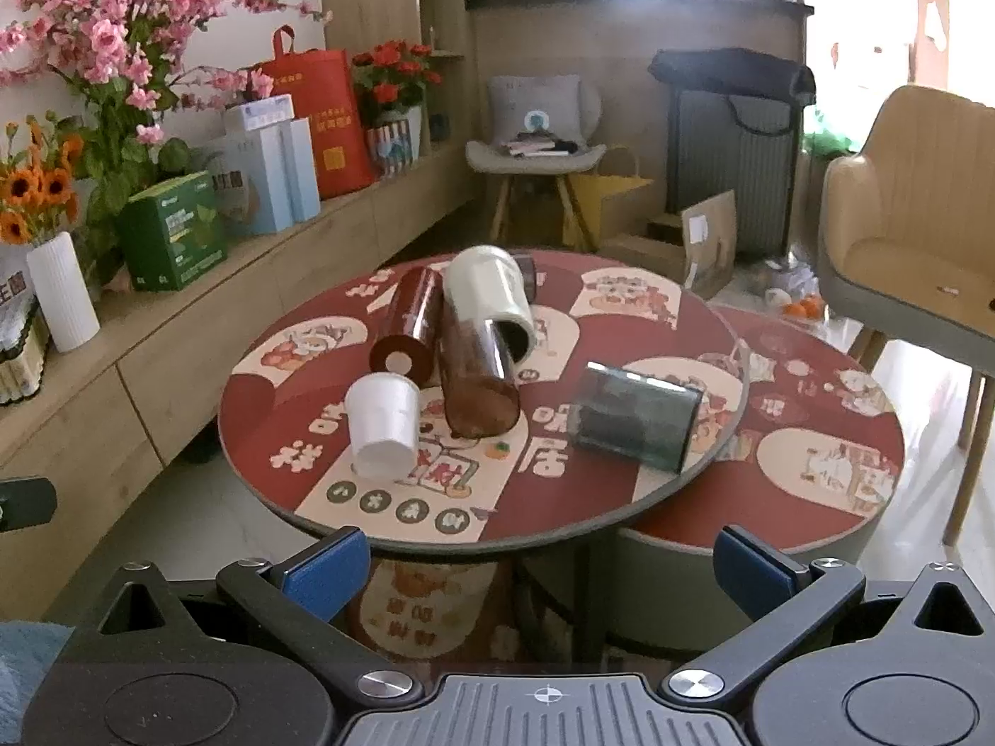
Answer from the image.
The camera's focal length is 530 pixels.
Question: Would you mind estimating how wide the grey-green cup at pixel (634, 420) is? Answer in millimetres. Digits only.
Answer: 66

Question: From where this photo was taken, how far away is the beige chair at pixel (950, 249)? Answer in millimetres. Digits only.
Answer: 843

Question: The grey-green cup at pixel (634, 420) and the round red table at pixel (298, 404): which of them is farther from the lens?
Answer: round red table

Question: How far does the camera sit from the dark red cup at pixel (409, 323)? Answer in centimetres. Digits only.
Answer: 48.8

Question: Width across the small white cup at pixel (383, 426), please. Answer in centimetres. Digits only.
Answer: 5.5

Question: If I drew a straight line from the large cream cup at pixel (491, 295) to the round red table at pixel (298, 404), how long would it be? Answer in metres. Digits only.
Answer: 0.220

